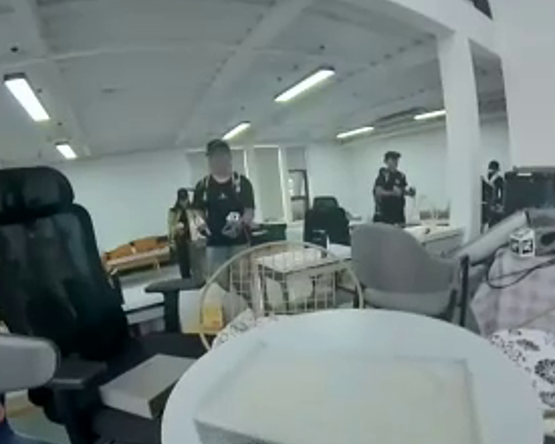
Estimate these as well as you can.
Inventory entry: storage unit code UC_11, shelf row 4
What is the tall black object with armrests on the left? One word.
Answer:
Chair
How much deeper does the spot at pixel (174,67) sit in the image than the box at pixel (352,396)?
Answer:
3.21 m
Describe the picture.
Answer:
A bright indoor room with white walls and ceiling lights holds several chairs, tables and a round white surface in front, with a few people standing in the background.
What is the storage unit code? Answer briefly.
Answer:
UC_11
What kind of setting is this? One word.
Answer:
Office
